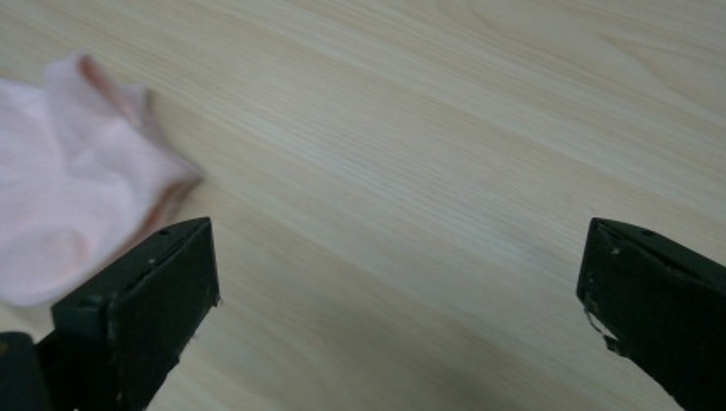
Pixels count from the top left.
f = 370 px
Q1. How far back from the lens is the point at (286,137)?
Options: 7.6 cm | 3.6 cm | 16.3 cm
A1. 16.3 cm

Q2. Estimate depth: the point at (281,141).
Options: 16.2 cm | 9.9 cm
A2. 16.2 cm

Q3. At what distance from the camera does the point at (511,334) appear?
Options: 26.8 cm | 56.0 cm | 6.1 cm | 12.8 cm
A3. 12.8 cm

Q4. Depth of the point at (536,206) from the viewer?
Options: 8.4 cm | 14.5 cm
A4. 14.5 cm

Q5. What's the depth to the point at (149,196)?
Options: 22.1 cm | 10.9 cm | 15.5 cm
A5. 15.5 cm

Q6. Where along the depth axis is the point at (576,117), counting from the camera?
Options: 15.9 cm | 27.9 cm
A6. 15.9 cm

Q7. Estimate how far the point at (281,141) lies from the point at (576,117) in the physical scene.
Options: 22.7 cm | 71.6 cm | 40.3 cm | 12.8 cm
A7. 12.8 cm

